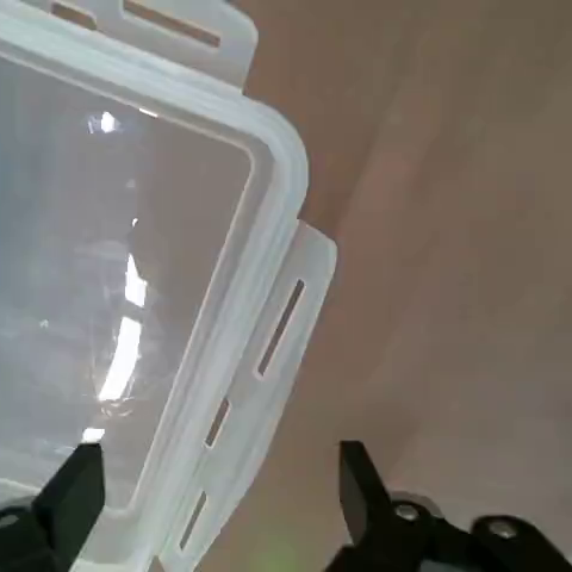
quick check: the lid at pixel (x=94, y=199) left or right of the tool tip Left
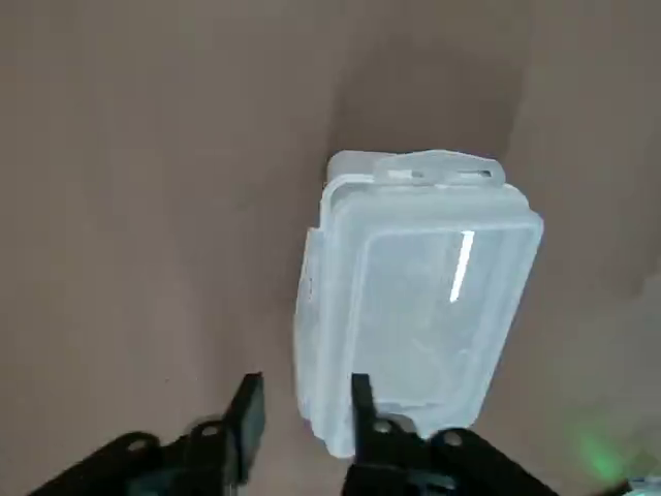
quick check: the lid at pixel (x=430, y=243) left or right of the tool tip Right
